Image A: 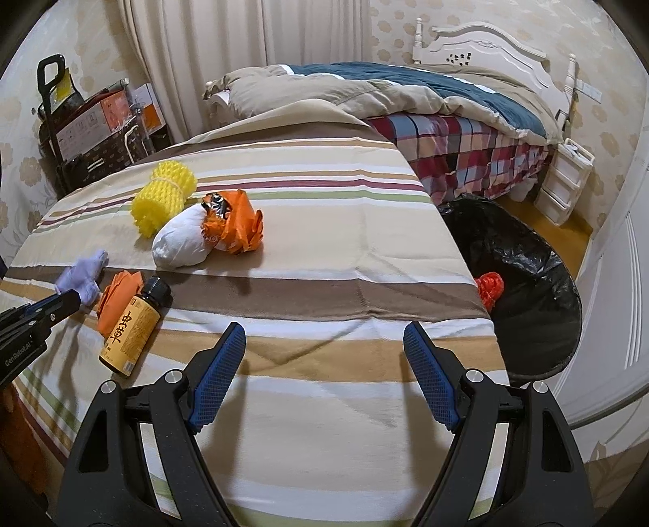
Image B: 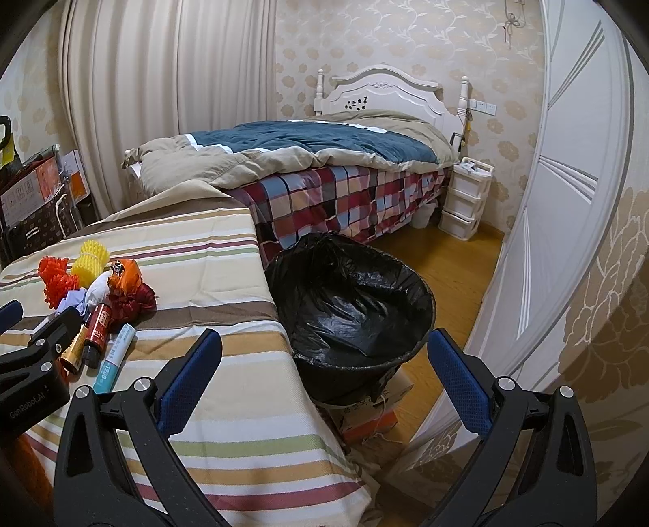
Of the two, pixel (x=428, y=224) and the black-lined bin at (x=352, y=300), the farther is pixel (x=428, y=224).
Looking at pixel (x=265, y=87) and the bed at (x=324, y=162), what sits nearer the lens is the bed at (x=324, y=162).
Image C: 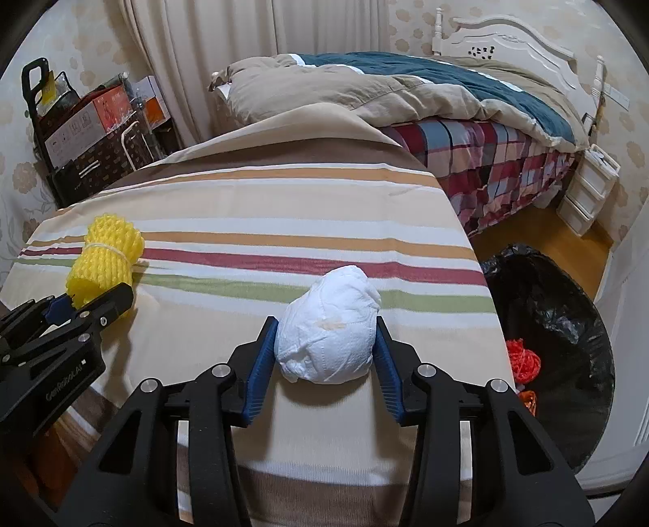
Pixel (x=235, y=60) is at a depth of 1246 mm.
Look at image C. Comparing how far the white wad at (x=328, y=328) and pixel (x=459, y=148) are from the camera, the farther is pixel (x=459, y=148).
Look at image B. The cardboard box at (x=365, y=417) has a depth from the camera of 530 mm.
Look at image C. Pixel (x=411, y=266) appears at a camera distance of 150 mm.
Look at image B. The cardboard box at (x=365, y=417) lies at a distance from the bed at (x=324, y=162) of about 736 mm.
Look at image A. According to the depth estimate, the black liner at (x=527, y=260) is 295 mm from the camera.
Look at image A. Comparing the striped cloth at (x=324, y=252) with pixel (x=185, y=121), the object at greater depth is pixel (x=185, y=121).
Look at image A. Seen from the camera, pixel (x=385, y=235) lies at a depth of 183 mm.
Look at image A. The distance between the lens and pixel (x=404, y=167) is 261 mm.
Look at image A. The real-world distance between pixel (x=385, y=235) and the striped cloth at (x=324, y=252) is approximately 47 mm.
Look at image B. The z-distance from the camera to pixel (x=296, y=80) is 2243 mm.
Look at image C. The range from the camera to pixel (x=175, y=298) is 144 mm.
